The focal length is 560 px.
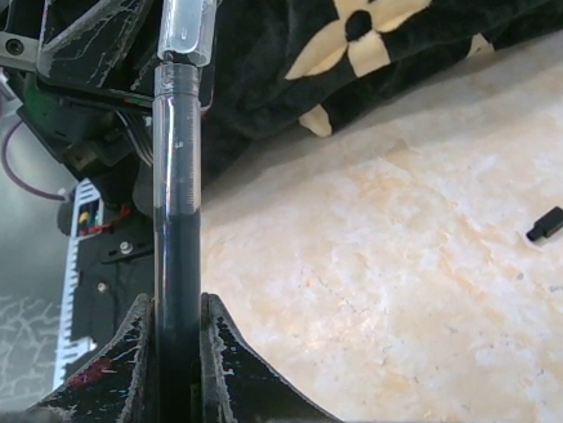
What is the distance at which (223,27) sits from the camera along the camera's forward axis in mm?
519

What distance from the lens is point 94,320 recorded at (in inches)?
21.58

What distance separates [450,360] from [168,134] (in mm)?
382

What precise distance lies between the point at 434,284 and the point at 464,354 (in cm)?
6.4

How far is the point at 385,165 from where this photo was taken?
0.570 m

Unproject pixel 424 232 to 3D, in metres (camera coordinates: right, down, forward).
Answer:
(0.123, 0.019, 0.514)

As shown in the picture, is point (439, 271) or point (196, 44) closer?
point (196, 44)

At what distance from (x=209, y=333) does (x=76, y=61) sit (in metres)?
0.100

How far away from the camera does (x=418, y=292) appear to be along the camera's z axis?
0.482m

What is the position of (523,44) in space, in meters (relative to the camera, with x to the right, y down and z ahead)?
(0.243, -0.170, 0.612)

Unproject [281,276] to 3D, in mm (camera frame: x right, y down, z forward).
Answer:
(-2, 61, 527)

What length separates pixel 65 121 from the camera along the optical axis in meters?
0.277

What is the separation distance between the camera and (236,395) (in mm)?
82

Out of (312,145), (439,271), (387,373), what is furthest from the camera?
(312,145)

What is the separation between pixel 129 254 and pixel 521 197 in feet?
1.238

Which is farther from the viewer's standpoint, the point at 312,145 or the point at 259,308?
the point at 312,145

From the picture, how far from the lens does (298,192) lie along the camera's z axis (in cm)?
58.1

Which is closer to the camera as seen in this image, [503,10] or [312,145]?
[503,10]

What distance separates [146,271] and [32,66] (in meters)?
0.410

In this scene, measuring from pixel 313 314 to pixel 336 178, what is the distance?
0.492 ft

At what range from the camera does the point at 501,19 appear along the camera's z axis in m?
0.522

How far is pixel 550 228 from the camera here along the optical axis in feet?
1.559

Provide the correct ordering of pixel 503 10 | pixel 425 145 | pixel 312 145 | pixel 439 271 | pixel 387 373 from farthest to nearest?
1. pixel 312 145
2. pixel 425 145
3. pixel 503 10
4. pixel 439 271
5. pixel 387 373
